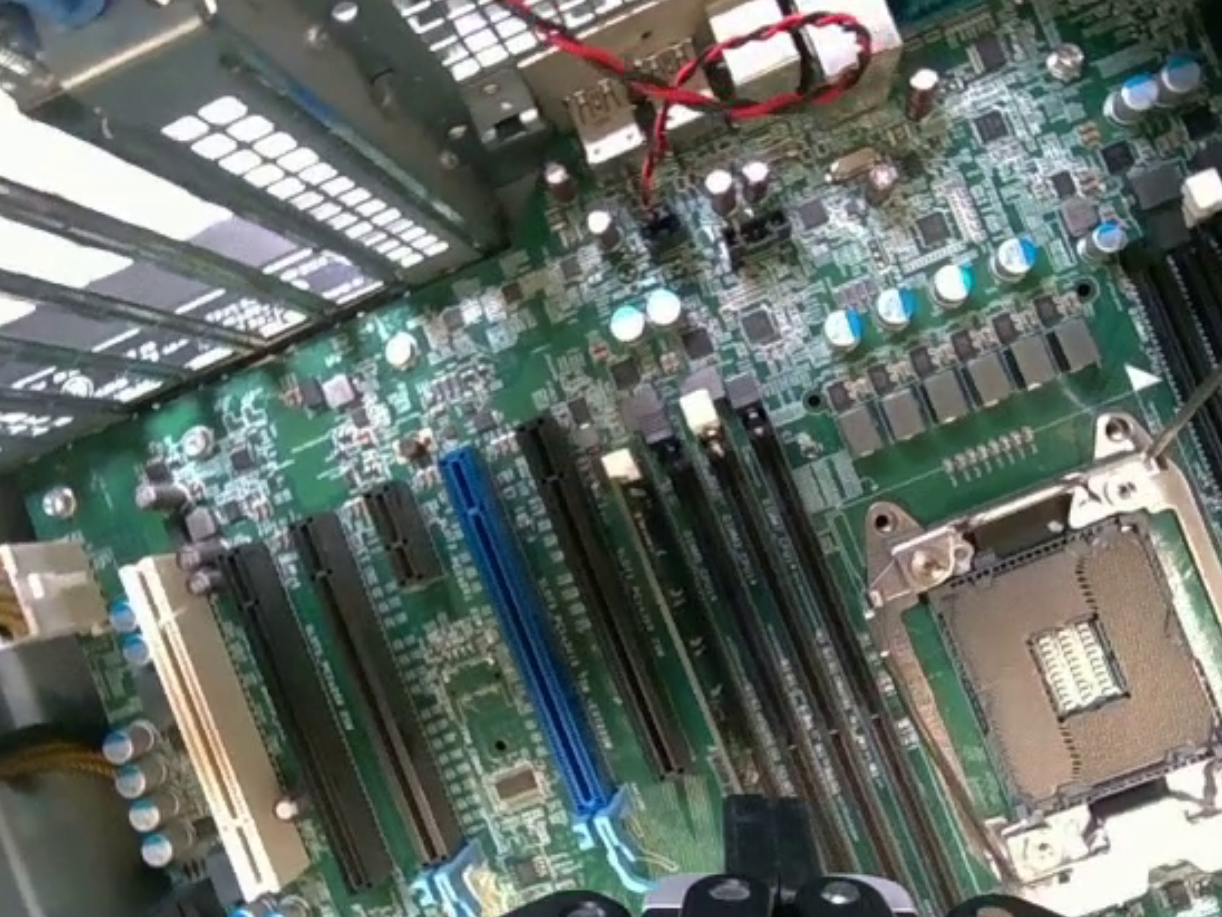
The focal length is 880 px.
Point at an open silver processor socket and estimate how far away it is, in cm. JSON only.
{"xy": [1073, 670], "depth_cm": 20.2}
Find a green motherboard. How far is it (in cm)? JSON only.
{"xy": [830, 280], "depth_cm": 20.7}
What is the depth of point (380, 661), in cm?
21.7
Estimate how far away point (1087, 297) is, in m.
0.201
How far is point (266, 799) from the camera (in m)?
0.214
